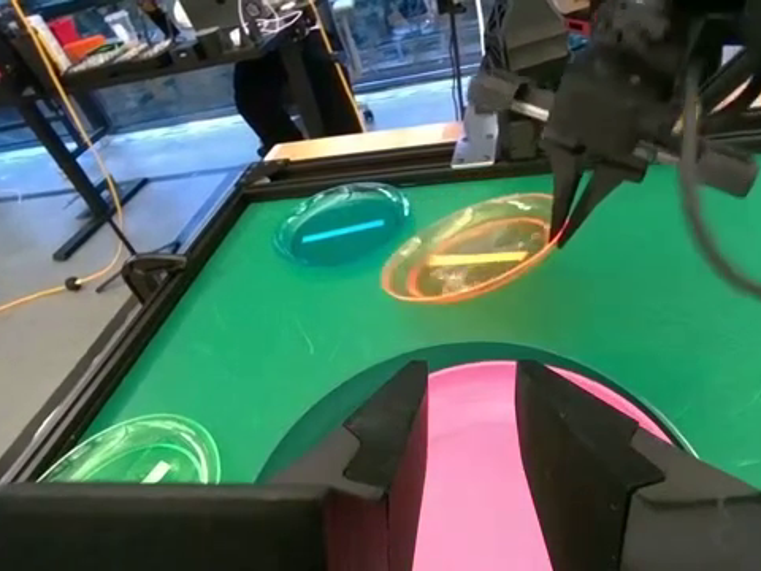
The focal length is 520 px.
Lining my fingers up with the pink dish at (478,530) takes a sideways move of 1.9 cm right.
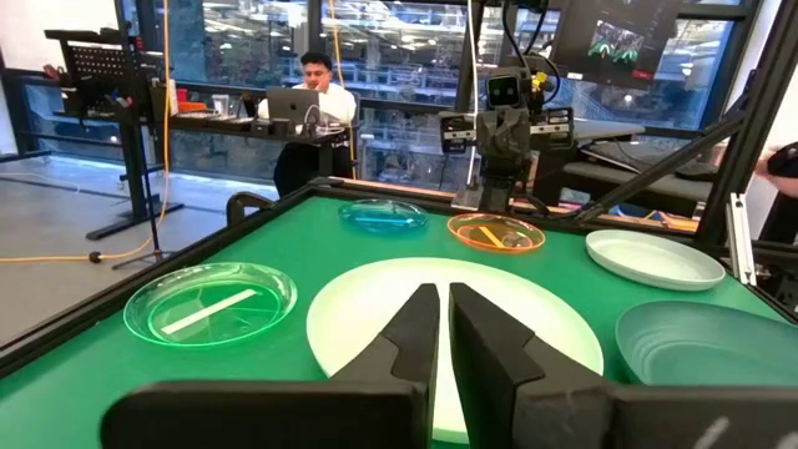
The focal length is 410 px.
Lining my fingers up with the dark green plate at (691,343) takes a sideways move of 29.5 cm right.
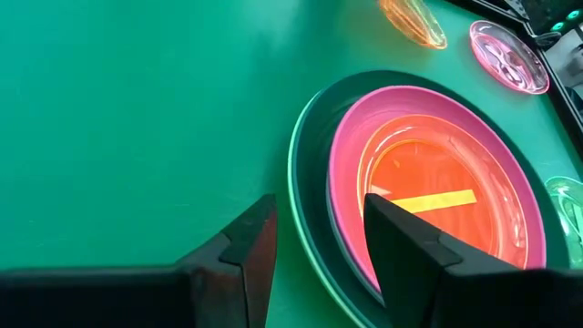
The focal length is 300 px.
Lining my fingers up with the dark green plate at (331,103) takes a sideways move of 2.1 cm right.
